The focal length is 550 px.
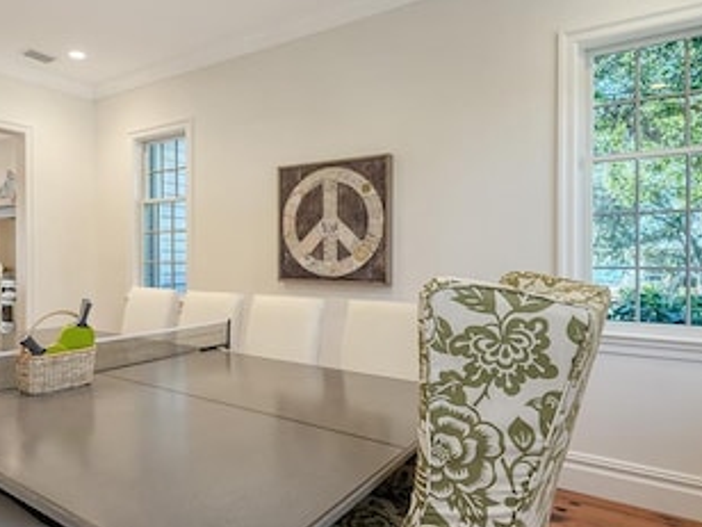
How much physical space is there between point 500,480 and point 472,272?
7.31 ft

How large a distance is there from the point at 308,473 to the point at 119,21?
346cm

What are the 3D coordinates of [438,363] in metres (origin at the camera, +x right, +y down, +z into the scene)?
(0.15, 0.19, 1.08)

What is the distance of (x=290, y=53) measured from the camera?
3806 millimetres

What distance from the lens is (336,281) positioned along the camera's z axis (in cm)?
360

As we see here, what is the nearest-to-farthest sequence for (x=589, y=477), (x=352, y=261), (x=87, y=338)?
1. (x=87, y=338)
2. (x=589, y=477)
3. (x=352, y=261)

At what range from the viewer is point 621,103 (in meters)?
3.06

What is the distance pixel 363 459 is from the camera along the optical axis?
131 centimetres

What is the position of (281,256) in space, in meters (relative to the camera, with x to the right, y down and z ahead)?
(-0.52, -0.05, 3.78)

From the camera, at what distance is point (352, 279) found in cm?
353

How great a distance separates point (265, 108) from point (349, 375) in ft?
7.79

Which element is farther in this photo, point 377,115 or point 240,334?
point 377,115

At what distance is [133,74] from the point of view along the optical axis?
14.6 feet

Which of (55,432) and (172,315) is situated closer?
(55,432)

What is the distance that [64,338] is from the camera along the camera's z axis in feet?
5.92

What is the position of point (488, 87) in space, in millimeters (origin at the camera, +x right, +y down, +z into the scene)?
(698, -953, 3197)

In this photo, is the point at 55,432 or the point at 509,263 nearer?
the point at 55,432

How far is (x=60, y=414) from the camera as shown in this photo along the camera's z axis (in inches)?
58.1

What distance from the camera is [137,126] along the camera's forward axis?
177 inches

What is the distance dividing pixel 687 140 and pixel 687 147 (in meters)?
0.03

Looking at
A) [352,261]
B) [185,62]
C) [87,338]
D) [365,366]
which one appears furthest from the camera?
[185,62]

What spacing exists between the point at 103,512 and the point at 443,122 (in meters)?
2.86

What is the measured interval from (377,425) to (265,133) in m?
2.80
